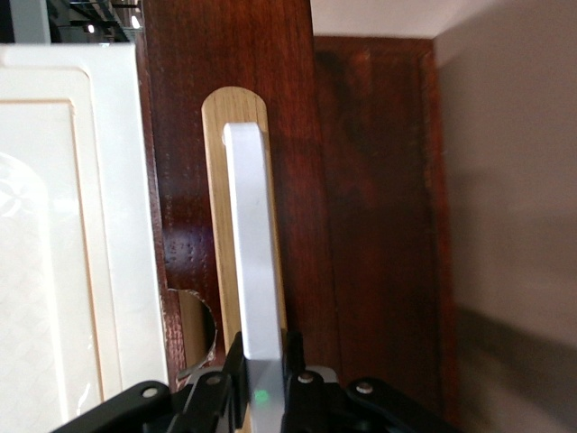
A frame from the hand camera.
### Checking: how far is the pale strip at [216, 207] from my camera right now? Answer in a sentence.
Seen from the camera, the pale strip at [216, 207] lies at a depth of 0.151 metres.

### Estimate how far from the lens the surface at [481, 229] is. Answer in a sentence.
Along the camera's viewing axis, the surface at [481, 229] is 0.220 metres out.

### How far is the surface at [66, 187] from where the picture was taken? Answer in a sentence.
The depth of the surface at [66, 187] is 0.212 metres.

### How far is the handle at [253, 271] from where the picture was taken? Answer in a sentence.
Seen from the camera, the handle at [253, 271] lies at a depth of 0.131 metres.

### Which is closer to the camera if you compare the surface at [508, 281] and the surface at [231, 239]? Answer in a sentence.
Between the surface at [231, 239] and the surface at [508, 281], the nearer to the camera turns out to be the surface at [231, 239].

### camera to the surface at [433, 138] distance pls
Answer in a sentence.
Looking through the camera, the surface at [433, 138] is about 0.245 metres away.

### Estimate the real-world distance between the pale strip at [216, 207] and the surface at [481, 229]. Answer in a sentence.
Measured in 3D, the distance from the pale strip at [216, 207] to the surface at [481, 229] is 0.168 metres.

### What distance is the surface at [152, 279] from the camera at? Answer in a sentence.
The distance from the camera to the surface at [152, 279] is 0.222 metres.

